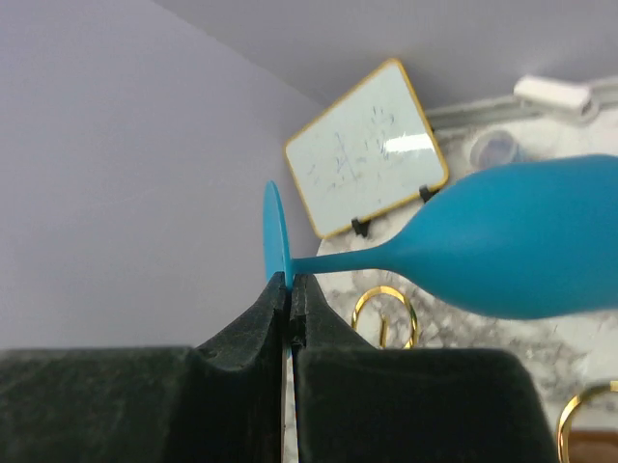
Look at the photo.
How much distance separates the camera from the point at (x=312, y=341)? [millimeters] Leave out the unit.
82
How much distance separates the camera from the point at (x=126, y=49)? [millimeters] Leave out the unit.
616
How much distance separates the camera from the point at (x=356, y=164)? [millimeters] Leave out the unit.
669
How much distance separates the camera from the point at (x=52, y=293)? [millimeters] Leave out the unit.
594
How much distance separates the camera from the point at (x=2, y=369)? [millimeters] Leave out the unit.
34
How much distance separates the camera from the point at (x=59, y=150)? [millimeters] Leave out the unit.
580
